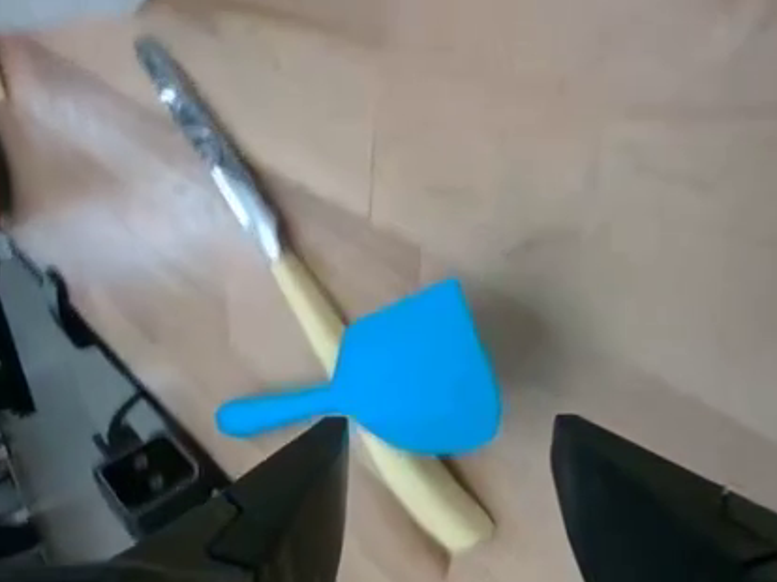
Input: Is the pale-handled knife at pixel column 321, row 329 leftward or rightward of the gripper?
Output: Left.
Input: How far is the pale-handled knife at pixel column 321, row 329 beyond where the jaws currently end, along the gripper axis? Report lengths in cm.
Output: 8.6 centimeters.
